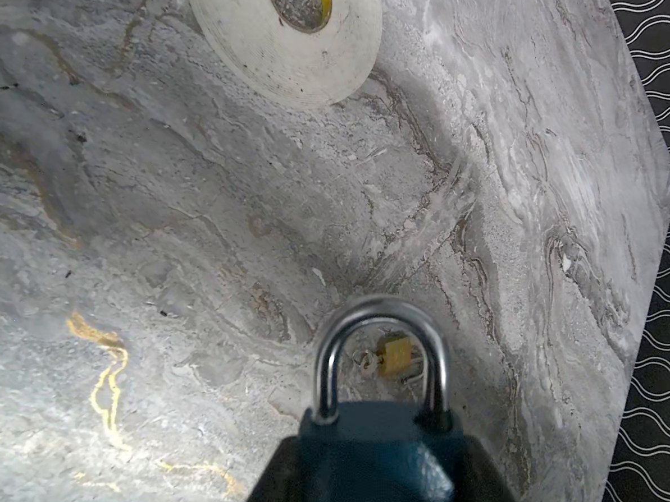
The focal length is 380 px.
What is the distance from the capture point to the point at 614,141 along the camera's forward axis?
18.20 inches

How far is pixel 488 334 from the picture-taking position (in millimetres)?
352

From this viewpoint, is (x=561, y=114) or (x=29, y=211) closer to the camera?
(x=29, y=211)

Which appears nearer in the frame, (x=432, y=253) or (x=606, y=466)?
(x=432, y=253)

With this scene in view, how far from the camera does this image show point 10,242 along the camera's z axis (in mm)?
177

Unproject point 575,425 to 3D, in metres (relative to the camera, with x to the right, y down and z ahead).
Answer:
(0.313, 0.212, 0.459)

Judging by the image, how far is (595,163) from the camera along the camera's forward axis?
43.9cm

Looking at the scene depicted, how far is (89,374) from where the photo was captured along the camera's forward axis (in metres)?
0.195

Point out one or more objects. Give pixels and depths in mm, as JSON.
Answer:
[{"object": "small brass lock", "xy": [397, 357], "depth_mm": 280}]

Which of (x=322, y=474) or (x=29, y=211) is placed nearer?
(x=322, y=474)

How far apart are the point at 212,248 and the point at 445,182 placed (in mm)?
189

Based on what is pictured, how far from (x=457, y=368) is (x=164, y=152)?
277mm

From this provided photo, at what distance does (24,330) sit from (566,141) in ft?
1.564

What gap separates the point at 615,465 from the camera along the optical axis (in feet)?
1.843

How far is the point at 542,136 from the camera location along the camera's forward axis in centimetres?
37.3

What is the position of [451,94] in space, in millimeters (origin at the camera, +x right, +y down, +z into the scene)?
(98, -122, 301)

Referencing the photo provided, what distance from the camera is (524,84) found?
1.148 ft

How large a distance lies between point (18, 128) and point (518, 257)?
377 mm
